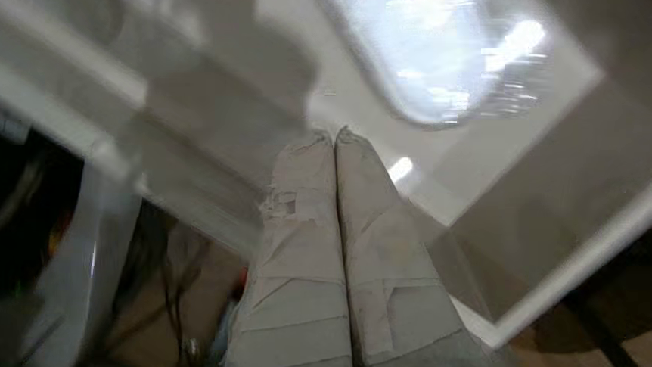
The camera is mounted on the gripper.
Question: depth from camera for point (403, 89)
In m, please. Round it.
Answer: 0.40 m.

Question: How much distance lies between point (592, 87) and point (522, 297), point to point in m? Round it.
Answer: 0.21 m.

Question: If I'm looking through this camera, how far away is point (618, 25) in m? Round it.
Answer: 0.42 m.

Question: Camera-to-point (435, 195) range in m? Round it.
Answer: 0.49 m.

Question: please estimate depth for point (522, 297)
In m, please. Round it.
Answer: 0.37 m.

